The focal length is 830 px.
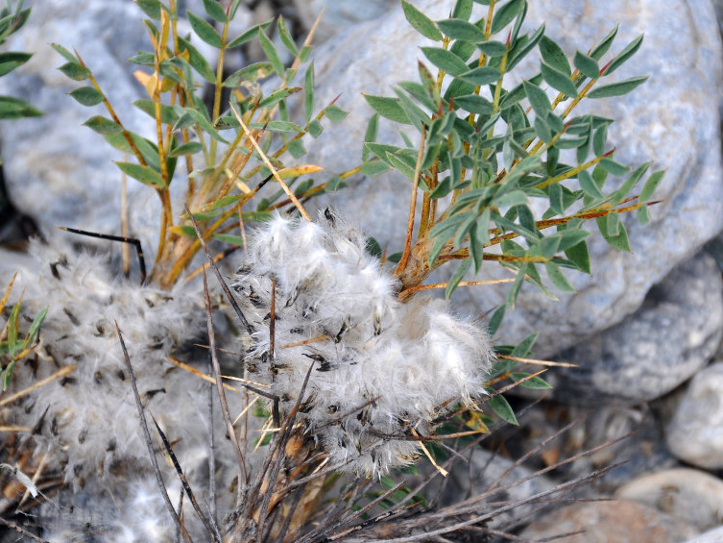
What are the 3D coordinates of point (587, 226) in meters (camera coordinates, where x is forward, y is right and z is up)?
(2.01, 0.54, 0.11)

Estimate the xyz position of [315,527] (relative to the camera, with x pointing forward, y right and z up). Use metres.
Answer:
(1.54, -0.09, -0.48)

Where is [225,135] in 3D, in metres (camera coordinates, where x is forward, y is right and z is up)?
(2.07, -0.34, 0.33)

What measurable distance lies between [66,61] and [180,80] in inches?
34.7

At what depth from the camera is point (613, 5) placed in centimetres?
221

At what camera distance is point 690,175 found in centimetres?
215

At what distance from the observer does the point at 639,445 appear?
2.42 m

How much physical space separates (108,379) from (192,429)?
0.22m

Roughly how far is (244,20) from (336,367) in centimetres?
160

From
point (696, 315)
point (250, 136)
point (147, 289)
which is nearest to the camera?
point (250, 136)

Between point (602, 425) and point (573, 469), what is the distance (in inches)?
6.4

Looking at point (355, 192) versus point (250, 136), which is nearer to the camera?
point (250, 136)

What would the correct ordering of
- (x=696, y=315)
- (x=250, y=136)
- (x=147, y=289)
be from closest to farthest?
(x=250, y=136)
(x=147, y=289)
(x=696, y=315)

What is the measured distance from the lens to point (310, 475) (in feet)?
4.96

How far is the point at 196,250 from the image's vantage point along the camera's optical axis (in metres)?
1.91

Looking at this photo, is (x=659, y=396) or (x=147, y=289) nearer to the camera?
(x=147, y=289)

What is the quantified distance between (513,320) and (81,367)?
3.38ft

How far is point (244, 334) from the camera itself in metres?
1.56

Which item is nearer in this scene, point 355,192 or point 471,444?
point 471,444

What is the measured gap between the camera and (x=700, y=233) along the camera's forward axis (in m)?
2.15

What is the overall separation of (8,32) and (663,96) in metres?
1.59

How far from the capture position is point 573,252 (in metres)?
1.40

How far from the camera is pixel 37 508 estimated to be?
70.3 inches
